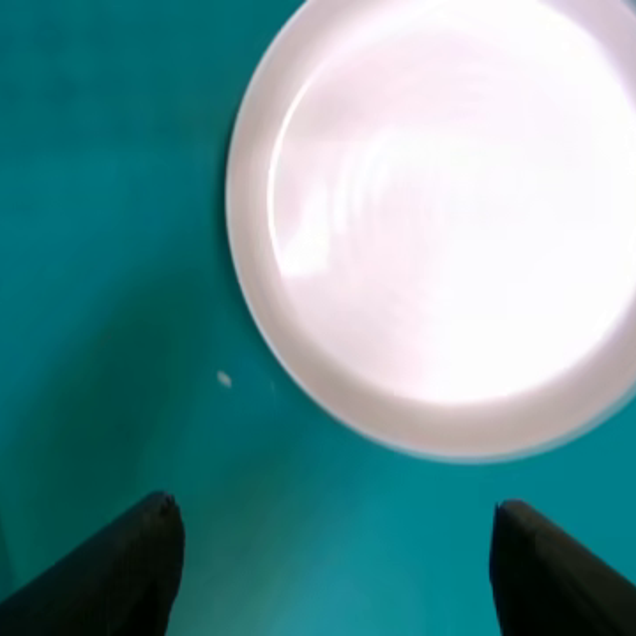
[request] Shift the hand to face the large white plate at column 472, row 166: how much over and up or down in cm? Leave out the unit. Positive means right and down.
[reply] (+5.5, -2.5)
